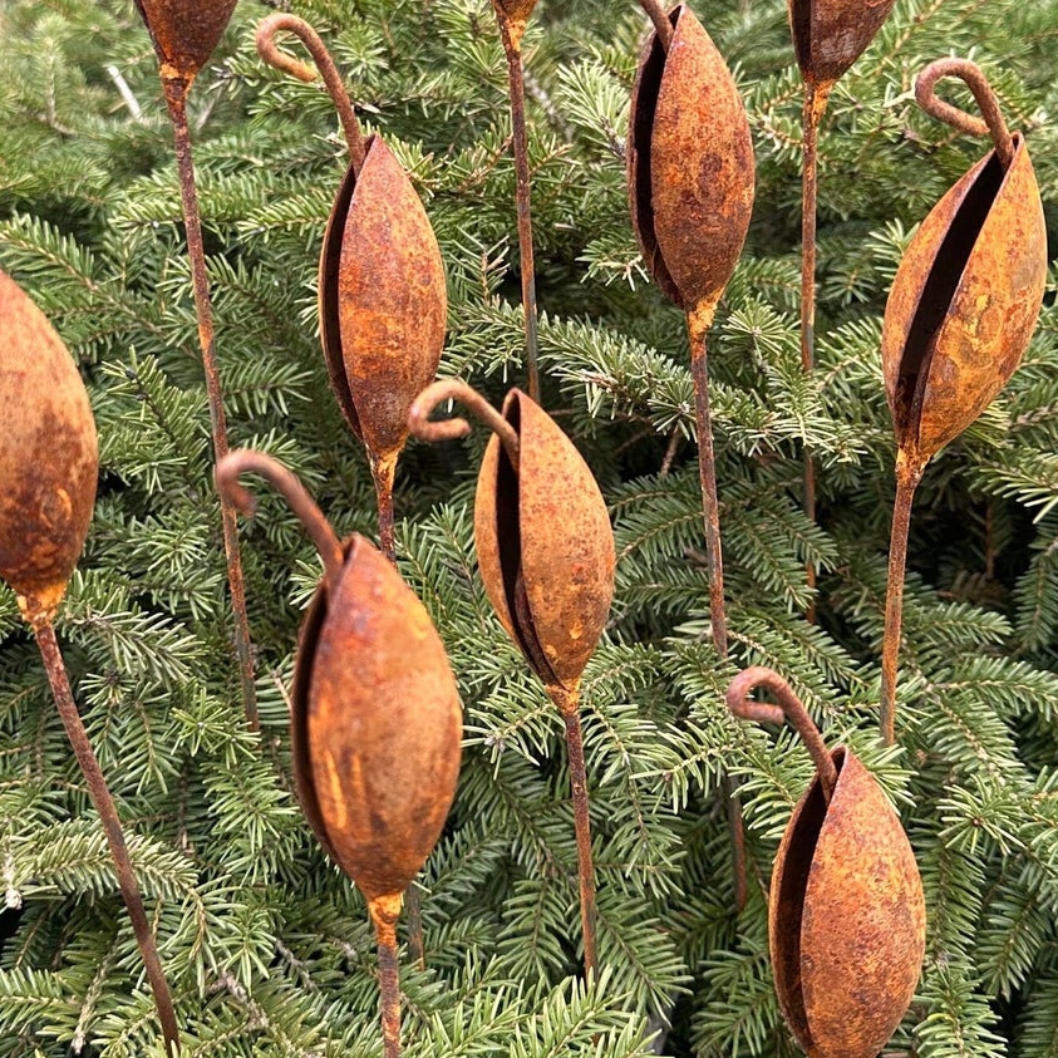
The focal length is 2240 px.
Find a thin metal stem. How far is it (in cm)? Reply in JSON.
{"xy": [212, 380], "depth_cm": 64.1}
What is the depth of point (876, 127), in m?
0.785
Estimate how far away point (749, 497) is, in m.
0.757
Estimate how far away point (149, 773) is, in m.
0.685
